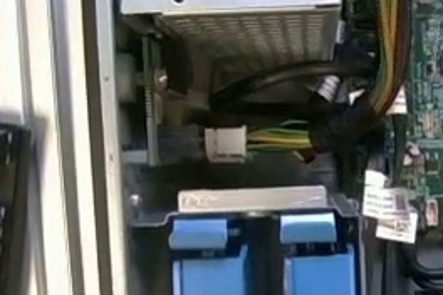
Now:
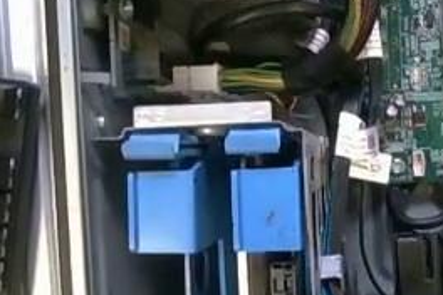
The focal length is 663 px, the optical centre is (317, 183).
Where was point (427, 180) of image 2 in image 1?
[439, 228]
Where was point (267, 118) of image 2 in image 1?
[322, 203]
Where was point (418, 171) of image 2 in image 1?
[431, 220]
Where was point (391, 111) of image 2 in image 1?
[407, 161]
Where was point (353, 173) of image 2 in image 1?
[380, 233]
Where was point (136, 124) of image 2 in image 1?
[181, 209]
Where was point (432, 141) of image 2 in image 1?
out of view
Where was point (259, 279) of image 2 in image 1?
out of view
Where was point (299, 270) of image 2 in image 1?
out of view
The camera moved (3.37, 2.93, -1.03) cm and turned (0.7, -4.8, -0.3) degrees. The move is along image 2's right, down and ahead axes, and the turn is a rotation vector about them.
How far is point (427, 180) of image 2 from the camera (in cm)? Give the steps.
Match in image 1: (439, 228)
Lens distortion: small
Corrected for the turn = (439, 228) rotated by (-0.7, 4.8, 0.3) degrees = (497, 238)
Shift in x = 497 - 427 = 70 px
Pixels from centre = 497 - 317 = 180 px
Depth = (focal length * move right - pixels from centre * move ahead) / shift = (663 * 3.37 - 180 * (-1.03)) / 70 = (2234.31 - (-185.4)) / 70 = 2419.71 / 70 = 34.6 cm
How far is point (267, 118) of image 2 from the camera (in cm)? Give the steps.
Match in image 1: (322, 203)
Lens distortion: small
Corrected for the turn = (322, 203) rotated by (-0.7, 4.8, 0.3) degrees = (378, 211)
Shift in x = 378 - 267 = 111 px
Pixels from centre = 378 - 317 = 61 px
Depth = (focal length * move right - pixels from centre * move ahead) / shift = (663 * 3.37 - 61 * (-1.03)) / 111 = (2234.31 - (-62.83)) / 111 = 2297.14 / 111 = 20.7 cm
